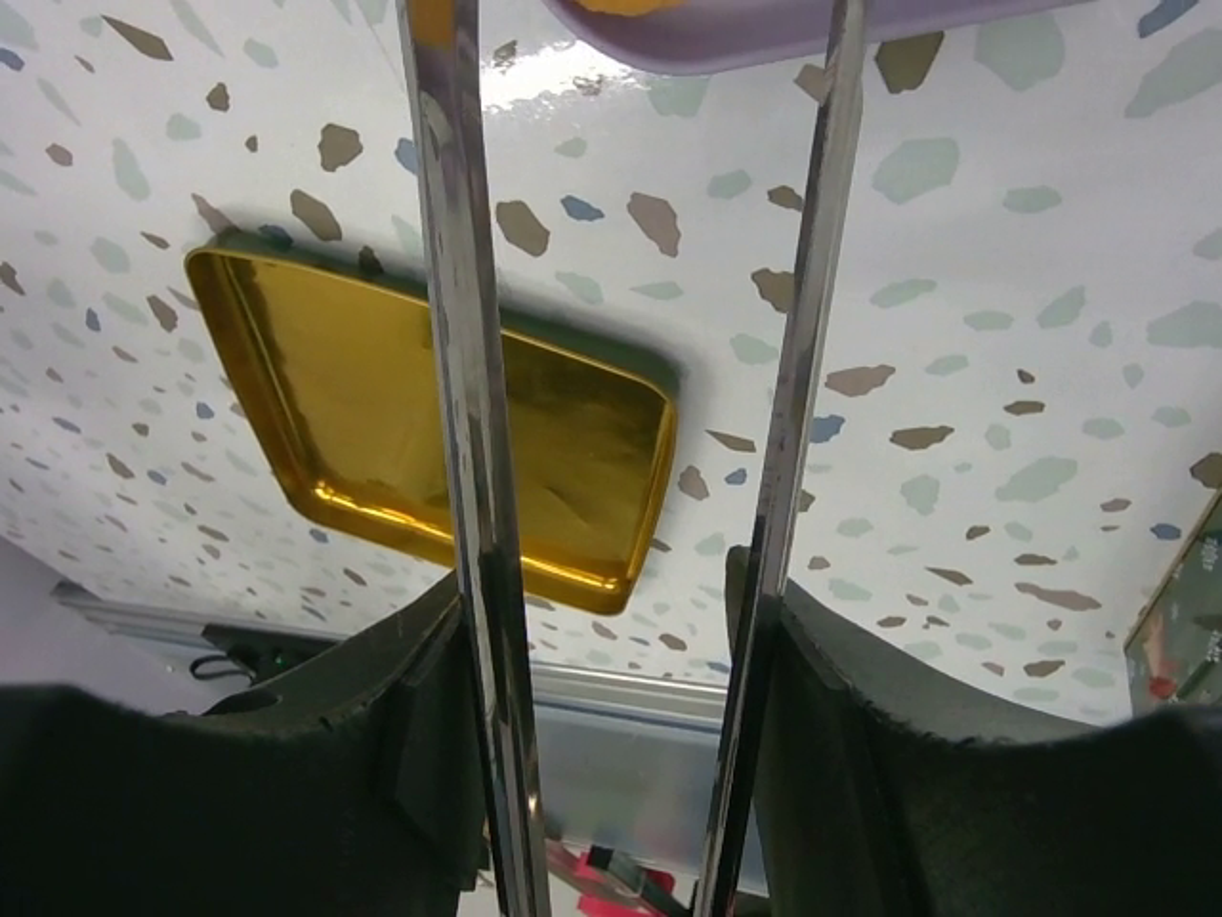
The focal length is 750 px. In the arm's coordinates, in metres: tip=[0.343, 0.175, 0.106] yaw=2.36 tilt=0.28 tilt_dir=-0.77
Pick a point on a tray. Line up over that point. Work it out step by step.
Tray: pixel (325, 348)
Where the gripper would land: (618, 560)
Gap right in the image ≈ -0.148 m
Gap up in the image ≈ -0.064 m (measured parallel to the ground, though from here the point appears above the landing spot)
Image right, in the arm's axes = (cos(yaw), sin(yaw)) = (cos(2.36), sin(2.36)) = (-0.710, 0.704)
Image up, in the arm's axes = (-sin(yaw), cos(yaw)) = (-0.704, -0.710)
Move = gap right * image right + gap up * image up = -0.148 * (-0.710, 0.704) + (-0.064) * (-0.704, -0.710) = (0.150, -0.059) m
New position = tip + move = (0.343, 0.175) + (0.150, -0.059) = (0.493, 0.116) m
Length of the move = sqrt(0.150^2 + (-0.059)^2) = 0.161 m
Lined up before the move (within 0.02 m)? 0.161 >= 0.02, so no
